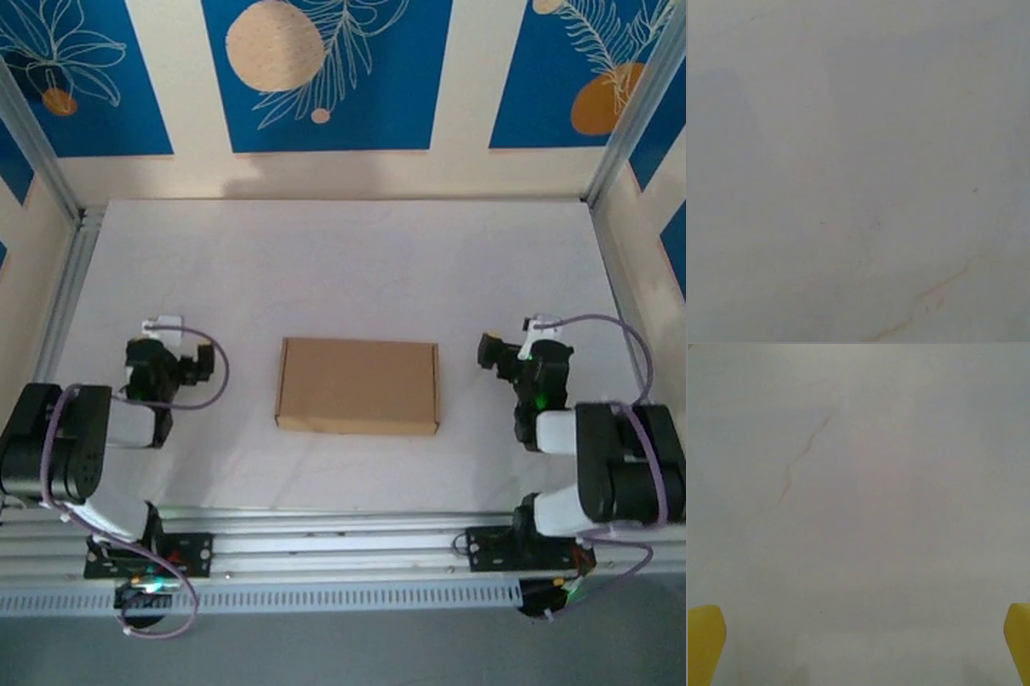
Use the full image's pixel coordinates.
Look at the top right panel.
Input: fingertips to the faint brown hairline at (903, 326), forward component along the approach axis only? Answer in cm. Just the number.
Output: 4
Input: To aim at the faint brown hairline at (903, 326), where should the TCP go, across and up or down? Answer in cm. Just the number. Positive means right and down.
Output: 2, 4
